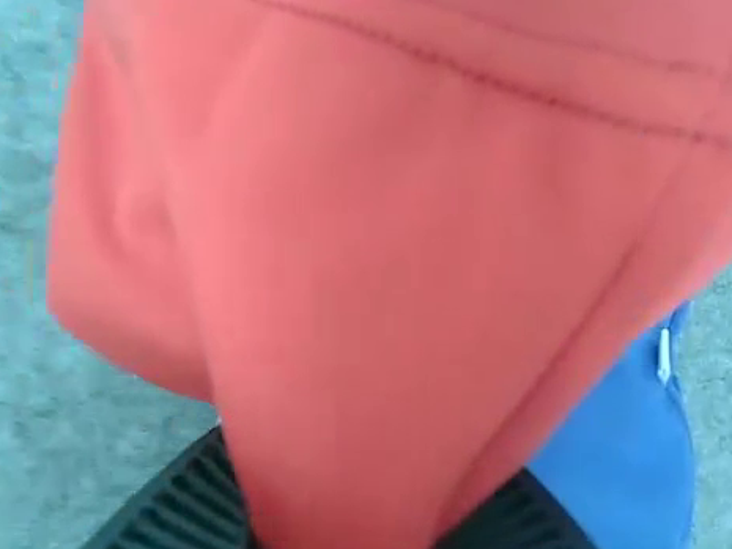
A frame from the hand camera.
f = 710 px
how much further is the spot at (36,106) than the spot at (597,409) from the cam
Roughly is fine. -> Around 0.07 metres deeper.
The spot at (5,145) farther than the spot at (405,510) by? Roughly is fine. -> Just about 0.18 metres.
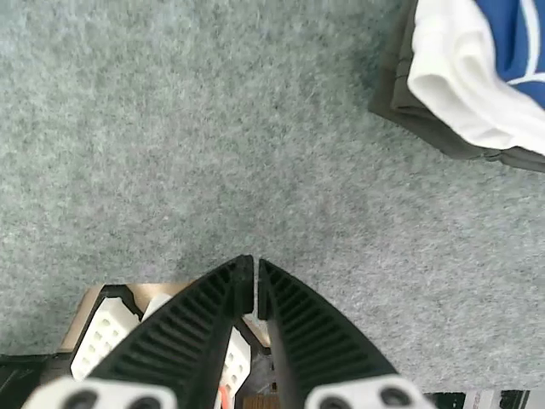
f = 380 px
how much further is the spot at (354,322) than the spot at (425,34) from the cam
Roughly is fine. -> Around 0.11 metres deeper.
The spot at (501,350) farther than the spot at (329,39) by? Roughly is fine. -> Just about 0.08 metres.
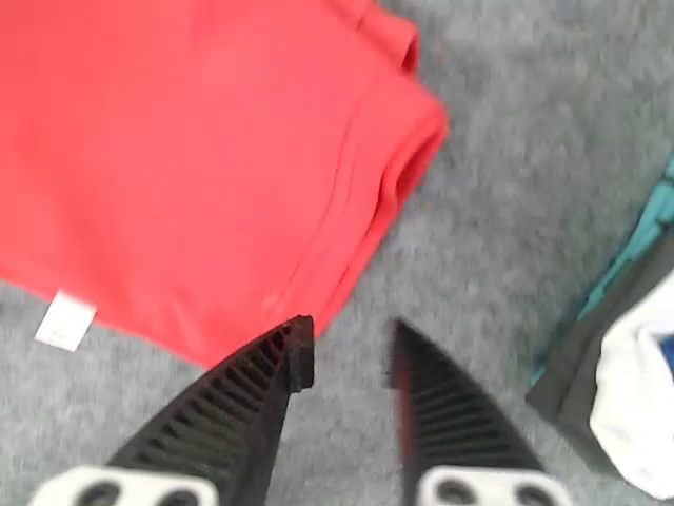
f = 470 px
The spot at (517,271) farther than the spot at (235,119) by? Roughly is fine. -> Just about 0.03 metres.
